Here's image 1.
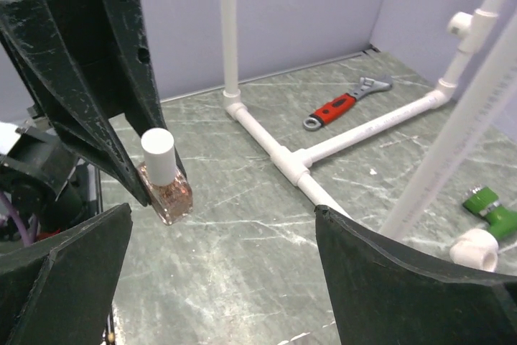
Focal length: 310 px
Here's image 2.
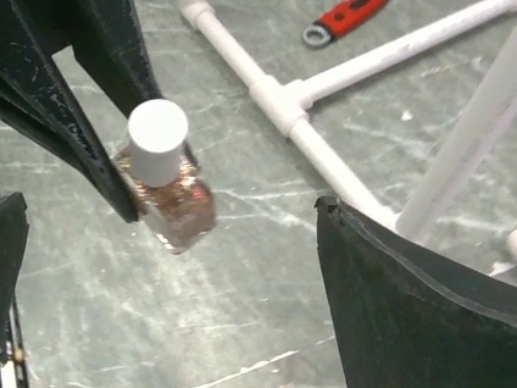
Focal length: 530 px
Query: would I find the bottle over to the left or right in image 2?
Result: Left.
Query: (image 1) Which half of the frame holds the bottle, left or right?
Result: Left.
